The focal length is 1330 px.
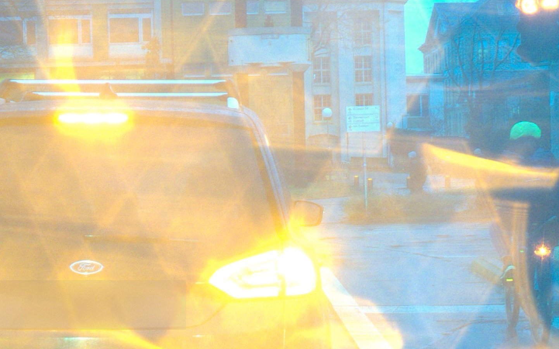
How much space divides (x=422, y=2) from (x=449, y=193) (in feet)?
12.3

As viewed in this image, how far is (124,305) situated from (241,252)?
18.0 inches

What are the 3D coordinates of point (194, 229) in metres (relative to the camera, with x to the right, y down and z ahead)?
(-0.30, 0.20, 4.76)

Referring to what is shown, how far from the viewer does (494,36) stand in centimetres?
1276

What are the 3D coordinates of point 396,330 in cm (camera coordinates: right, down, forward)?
(110, 146, 1254)

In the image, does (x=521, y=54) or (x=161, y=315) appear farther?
(x=521, y=54)

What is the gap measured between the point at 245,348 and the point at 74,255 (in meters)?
0.69

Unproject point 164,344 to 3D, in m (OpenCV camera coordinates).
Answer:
(-0.41, 0.60, 4.74)

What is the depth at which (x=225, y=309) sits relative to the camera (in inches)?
187

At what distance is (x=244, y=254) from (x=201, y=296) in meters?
0.25

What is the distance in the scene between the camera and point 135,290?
4724 millimetres

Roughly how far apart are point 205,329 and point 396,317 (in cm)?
801

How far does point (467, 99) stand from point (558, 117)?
0.86 m

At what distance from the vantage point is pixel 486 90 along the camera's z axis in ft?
41.3

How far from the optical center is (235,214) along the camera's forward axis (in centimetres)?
476

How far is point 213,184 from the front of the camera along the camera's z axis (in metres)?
4.79

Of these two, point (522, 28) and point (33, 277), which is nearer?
point (33, 277)

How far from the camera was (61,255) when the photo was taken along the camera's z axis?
185 inches

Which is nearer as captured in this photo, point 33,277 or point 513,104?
point 33,277

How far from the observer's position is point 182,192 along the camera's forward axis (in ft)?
15.6

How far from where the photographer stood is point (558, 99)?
12541 mm
